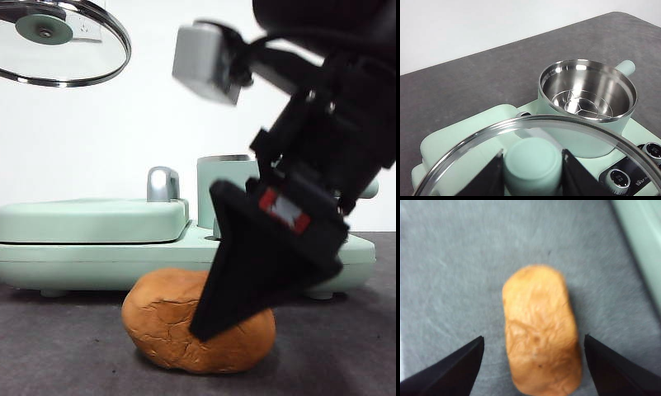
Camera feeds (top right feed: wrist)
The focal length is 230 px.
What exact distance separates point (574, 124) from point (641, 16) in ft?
3.82

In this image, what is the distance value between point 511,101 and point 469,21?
26.5 centimetres

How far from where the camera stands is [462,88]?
586 mm

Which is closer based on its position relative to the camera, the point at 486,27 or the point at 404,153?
the point at 404,153

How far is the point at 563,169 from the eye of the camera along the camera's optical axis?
106 millimetres

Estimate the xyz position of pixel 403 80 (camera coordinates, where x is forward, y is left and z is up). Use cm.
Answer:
(60.5, 32.5, 4.4)

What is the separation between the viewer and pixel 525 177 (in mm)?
107

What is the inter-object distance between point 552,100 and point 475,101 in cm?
20.9

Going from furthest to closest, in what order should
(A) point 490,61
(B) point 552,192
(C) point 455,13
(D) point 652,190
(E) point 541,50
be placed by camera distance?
(E) point 541,50
(A) point 490,61
(C) point 455,13
(D) point 652,190
(B) point 552,192

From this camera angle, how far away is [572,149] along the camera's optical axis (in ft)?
1.21

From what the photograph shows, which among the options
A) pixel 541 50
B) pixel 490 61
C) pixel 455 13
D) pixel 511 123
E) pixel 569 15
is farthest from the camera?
pixel 569 15

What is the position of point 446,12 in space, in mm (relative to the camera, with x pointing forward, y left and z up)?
(600, 211, 216)

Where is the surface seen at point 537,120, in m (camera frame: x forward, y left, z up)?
(0.205, -0.007, -0.020)

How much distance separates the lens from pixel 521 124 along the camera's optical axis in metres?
0.20

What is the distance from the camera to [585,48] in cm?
75.8

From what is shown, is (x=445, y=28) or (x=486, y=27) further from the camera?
(x=486, y=27)

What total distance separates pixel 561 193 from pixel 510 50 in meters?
0.65

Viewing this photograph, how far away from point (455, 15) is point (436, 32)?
0.07m

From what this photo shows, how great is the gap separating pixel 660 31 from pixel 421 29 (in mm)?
803

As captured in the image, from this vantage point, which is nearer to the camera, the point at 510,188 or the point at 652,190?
the point at 510,188

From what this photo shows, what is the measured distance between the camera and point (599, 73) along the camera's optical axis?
0.44 meters

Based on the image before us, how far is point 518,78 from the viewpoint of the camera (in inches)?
24.53

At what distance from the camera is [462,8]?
2.030 feet
